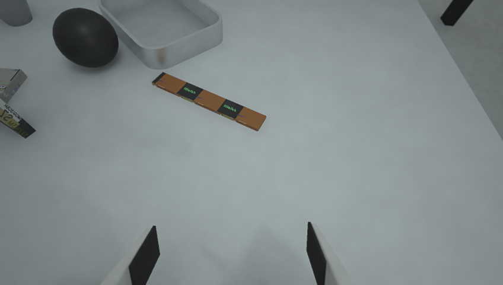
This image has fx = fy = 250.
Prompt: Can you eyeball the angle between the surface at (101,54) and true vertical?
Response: 7°.

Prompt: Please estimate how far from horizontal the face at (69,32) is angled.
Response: 46°.

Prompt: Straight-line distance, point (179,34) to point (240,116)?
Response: 7 inches.

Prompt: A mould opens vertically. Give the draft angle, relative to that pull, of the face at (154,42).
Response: 90°.

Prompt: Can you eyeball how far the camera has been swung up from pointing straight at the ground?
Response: 34°.

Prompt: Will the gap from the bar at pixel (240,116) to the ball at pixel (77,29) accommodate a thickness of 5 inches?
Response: No.

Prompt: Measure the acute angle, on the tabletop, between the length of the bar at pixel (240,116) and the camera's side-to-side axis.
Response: 27°.

